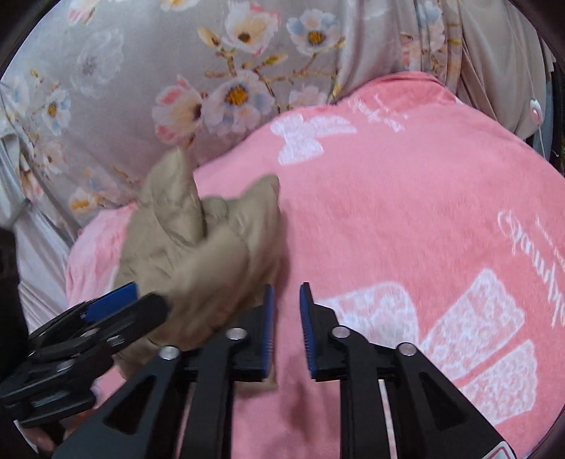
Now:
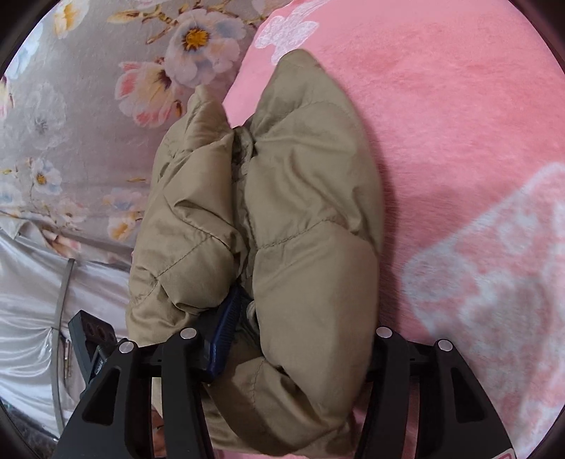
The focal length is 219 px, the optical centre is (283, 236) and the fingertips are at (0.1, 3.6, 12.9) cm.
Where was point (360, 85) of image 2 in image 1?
[324, 219]
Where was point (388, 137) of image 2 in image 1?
[324, 252]
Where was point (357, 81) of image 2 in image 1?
[324, 216]
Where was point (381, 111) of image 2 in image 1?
[327, 238]
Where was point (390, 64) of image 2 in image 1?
[344, 215]
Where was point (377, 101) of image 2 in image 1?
[327, 232]
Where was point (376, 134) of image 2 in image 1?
[319, 248]
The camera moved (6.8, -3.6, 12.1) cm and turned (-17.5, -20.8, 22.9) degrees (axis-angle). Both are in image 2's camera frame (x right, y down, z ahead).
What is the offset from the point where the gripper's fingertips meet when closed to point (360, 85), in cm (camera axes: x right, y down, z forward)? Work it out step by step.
Same point in image 1: (324, 219)
Lens distortion: too large to triangulate
Estimated depth ≈ 13.9 cm
Right of the camera ≈ 6.2 cm
Down from the camera ≈ -12.3 cm
From the fingertips = (right, down, depth) − fingertips = (6.2, -12.3, 13.9) − (0.1, 3.6, 12.9) = (6.1, -15.9, 1.0) cm
Between the fingers? no
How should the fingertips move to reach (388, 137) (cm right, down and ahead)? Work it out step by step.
Same point in image 1: (324, 252)
Lens distortion: too large to triangulate
Estimated depth ≈ 11.4 cm
Right of the camera ≈ 6.5 cm
Down from the camera ≈ -6.2 cm
From the fingertips = (right, down, depth) − fingertips = (6.5, -6.2, 11.4) − (0.1, 3.6, 12.9) = (6.4, -9.8, -1.5) cm
Between the fingers? no
